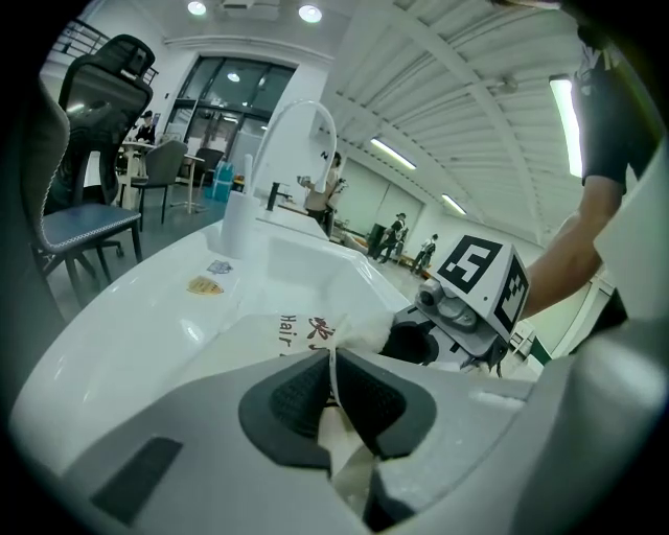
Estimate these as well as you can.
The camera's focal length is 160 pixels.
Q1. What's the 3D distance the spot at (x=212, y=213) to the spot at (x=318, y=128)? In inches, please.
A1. Approx. 118.5 in

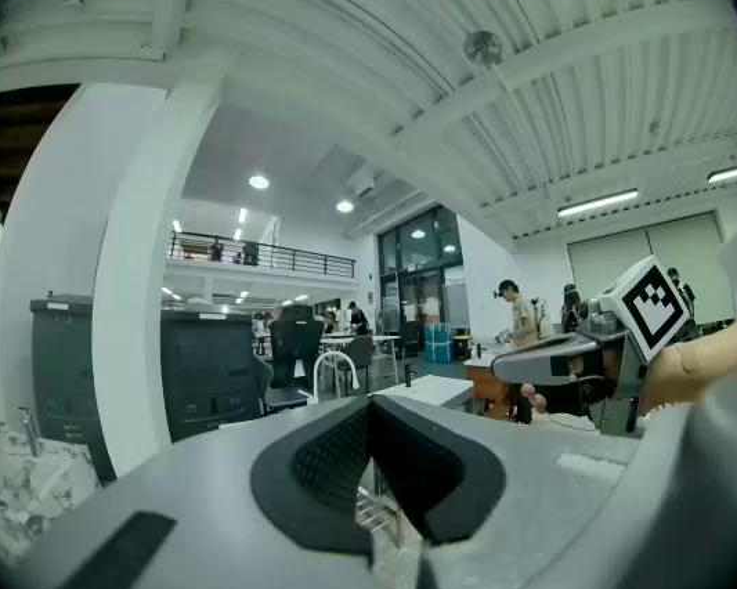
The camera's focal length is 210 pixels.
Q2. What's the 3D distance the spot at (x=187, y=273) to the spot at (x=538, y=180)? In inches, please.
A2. Approx. 281.1 in

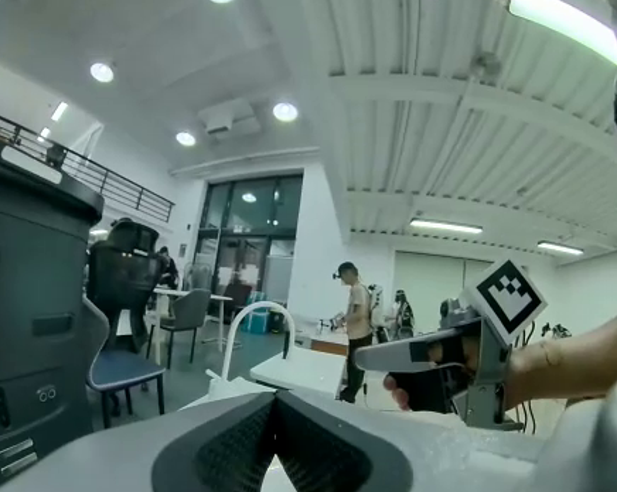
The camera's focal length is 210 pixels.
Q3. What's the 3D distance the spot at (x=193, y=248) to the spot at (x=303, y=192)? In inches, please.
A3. Approx. 137.2 in

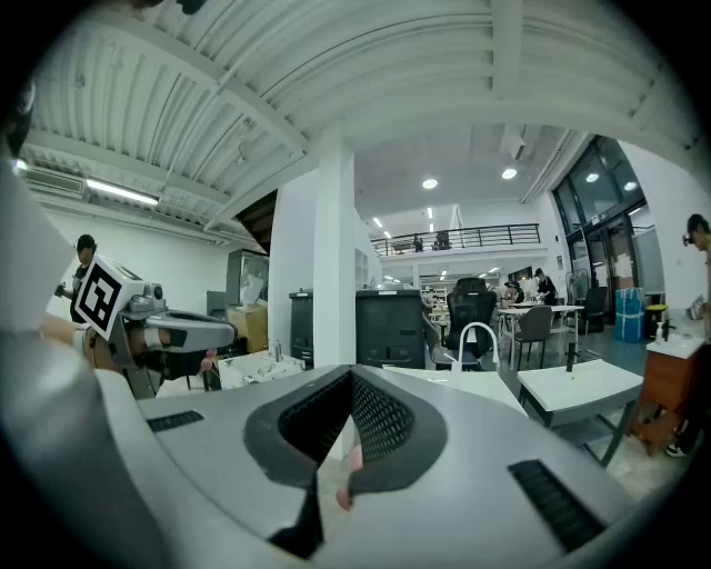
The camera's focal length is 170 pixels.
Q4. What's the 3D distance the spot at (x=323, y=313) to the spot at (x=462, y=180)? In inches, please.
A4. Approx. 230.9 in

